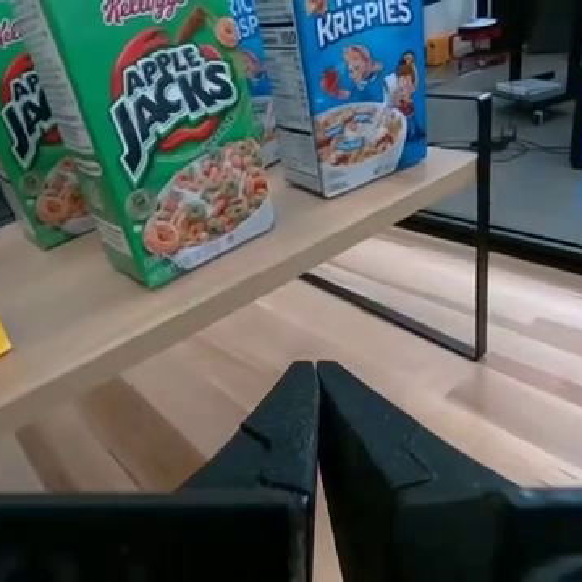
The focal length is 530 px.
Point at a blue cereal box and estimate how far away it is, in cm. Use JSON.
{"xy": [345, 46], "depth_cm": 25.7}
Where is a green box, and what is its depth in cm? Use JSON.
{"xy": [139, 62], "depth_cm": 20.1}
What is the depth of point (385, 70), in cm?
27.4
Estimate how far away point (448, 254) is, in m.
0.50
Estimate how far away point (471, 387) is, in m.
0.34
